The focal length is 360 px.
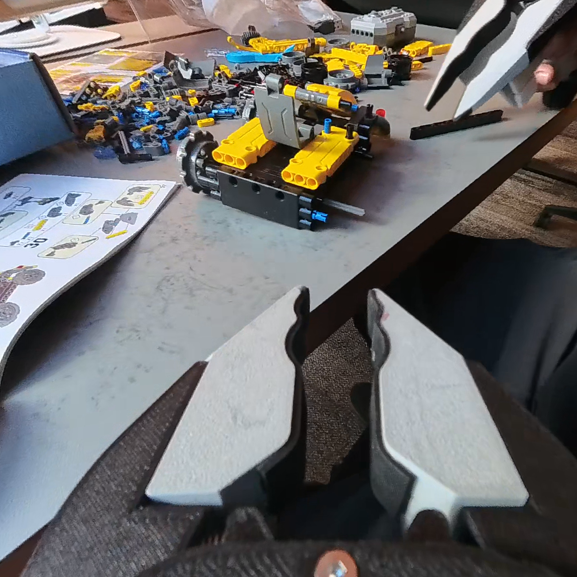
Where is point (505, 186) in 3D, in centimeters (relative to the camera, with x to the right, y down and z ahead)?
(97.3, -44.2, 150.4)

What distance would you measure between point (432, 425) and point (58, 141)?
0.37 meters

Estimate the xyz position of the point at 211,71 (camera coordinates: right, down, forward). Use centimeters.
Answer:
(-8.3, -25.2, 47.4)

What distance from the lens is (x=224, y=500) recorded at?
0.202 feet

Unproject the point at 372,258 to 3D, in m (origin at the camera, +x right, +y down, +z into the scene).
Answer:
(0.051, -0.016, 0.206)

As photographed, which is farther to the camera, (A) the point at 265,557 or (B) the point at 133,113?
(B) the point at 133,113

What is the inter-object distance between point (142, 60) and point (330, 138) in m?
0.43

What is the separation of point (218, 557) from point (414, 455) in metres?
0.04

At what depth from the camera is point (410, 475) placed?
0.200 ft

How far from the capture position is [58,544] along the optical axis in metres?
0.06

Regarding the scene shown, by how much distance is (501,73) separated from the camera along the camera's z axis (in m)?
0.28

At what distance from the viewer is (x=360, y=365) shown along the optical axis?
3.062ft

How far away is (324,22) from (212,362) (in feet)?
2.26

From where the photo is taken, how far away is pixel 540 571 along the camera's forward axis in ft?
0.14

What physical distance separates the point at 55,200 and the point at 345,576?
0.31 metres

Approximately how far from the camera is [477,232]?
129.0cm

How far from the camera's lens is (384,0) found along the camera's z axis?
72.6 centimetres

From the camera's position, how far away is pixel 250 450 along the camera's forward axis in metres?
0.07

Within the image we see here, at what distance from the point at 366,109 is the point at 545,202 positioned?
4.985 feet
